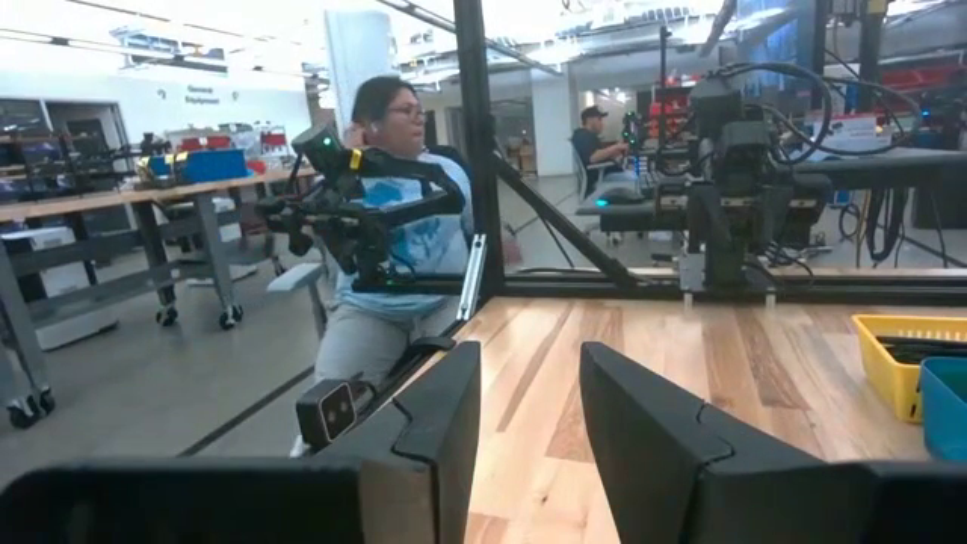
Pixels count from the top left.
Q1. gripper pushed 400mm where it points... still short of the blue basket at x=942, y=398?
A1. No.

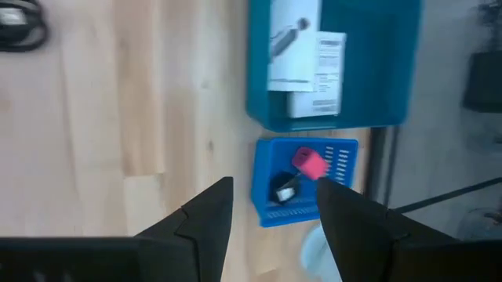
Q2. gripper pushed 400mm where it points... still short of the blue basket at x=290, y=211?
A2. No.

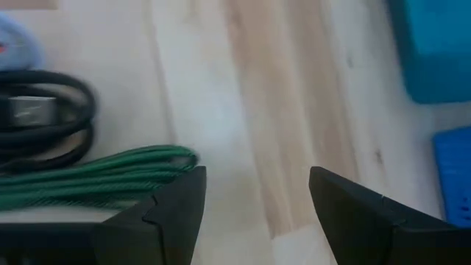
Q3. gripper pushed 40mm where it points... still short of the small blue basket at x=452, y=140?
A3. Yes.

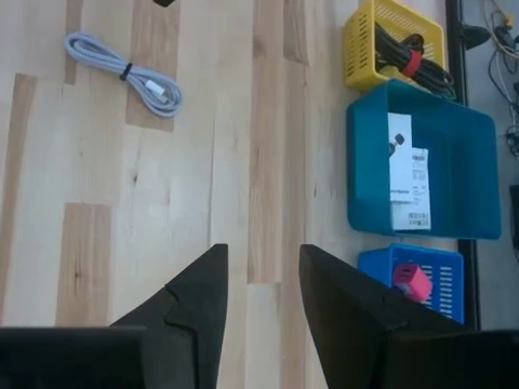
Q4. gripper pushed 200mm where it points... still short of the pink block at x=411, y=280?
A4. Yes.

